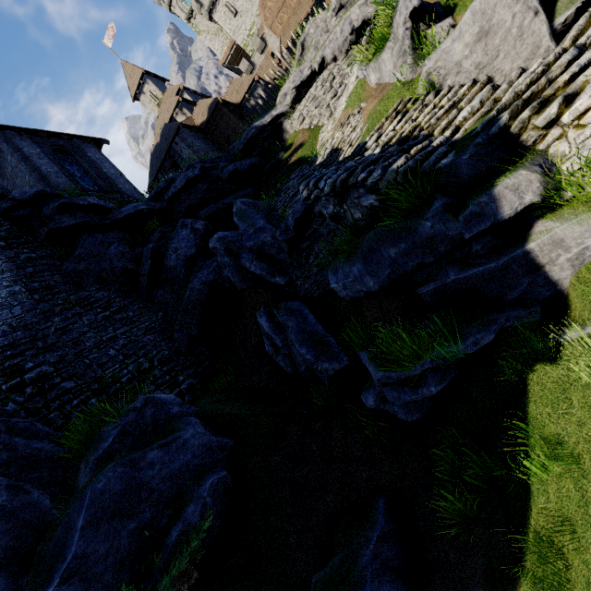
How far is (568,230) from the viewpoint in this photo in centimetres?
379

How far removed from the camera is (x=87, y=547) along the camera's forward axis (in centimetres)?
528

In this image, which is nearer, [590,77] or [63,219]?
[590,77]

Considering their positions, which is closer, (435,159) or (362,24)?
(435,159)

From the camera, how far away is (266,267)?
439 inches

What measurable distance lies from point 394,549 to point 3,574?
23.0ft

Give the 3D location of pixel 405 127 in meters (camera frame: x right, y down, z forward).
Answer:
(2.69, -4.09, 7.21)

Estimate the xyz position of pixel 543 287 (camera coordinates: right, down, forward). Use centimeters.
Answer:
(354, -11, 422)

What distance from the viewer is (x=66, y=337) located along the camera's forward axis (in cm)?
1180

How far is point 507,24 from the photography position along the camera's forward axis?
17.9 ft

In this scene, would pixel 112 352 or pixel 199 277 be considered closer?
pixel 112 352

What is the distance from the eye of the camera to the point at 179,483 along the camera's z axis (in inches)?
259

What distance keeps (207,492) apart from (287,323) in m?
4.82

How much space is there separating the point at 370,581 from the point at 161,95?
4832 centimetres

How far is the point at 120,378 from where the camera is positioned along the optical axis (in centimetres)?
1171

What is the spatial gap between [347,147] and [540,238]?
7496mm

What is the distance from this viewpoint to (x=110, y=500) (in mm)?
5844

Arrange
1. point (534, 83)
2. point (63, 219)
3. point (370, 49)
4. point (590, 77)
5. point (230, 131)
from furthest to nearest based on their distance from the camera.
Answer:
point (230, 131) → point (63, 219) → point (370, 49) → point (534, 83) → point (590, 77)

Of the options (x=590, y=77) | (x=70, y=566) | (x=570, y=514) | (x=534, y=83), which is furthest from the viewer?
(x=70, y=566)

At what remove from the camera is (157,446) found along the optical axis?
693cm

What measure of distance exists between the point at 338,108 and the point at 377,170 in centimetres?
1198

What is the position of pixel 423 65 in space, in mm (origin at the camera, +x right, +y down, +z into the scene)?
(3322, -5985, 7676)

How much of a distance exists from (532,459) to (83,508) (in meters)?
7.64
